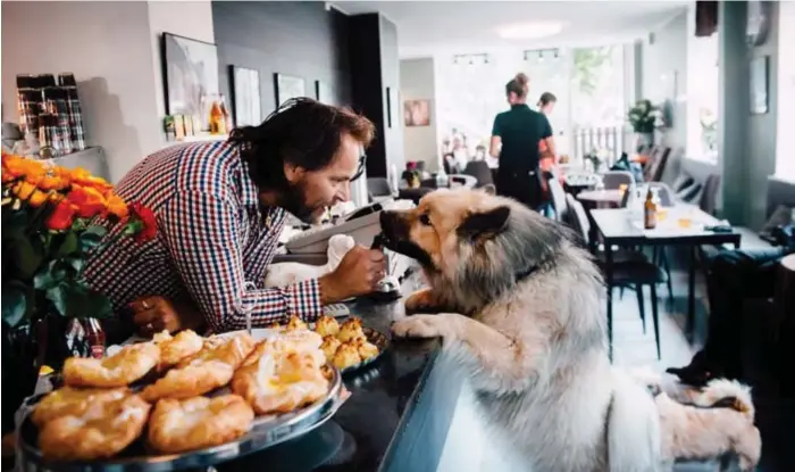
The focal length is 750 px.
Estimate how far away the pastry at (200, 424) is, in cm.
82.2
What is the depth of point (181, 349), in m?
1.043
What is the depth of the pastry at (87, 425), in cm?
79.0
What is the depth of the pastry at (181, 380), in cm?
90.8
